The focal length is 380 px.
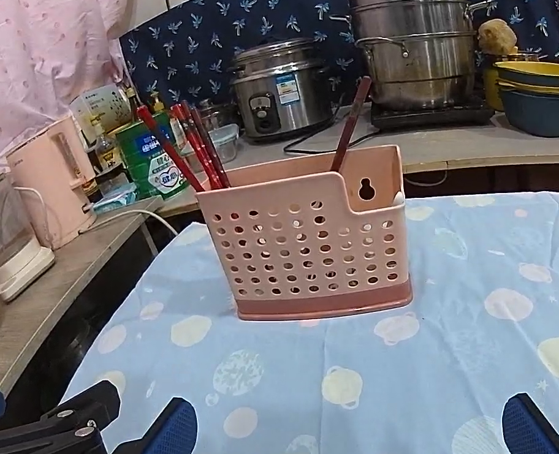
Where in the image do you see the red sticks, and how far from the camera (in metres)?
[202, 153], 0.381 metres

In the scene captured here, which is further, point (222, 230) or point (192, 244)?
point (192, 244)

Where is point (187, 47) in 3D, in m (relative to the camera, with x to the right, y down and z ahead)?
(-0.338, -0.626, 1.191)

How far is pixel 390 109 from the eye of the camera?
829mm

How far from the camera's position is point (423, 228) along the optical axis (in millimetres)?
463

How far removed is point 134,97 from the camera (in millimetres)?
1150

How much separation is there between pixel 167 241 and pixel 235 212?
58.9 cm

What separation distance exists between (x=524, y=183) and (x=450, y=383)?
60.3 centimetres

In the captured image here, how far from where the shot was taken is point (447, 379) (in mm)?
256

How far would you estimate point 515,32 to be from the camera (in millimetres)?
846

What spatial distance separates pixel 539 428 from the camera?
69 mm

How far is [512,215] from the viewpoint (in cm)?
44.3

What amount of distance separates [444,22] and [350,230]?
627mm

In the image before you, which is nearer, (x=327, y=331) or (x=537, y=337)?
(x=537, y=337)

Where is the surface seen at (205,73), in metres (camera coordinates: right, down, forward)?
(-0.271, -0.536, 1.237)

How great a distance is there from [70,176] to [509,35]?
106.4 centimetres

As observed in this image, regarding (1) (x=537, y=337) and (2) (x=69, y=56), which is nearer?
(1) (x=537, y=337)

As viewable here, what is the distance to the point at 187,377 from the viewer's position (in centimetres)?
33.9
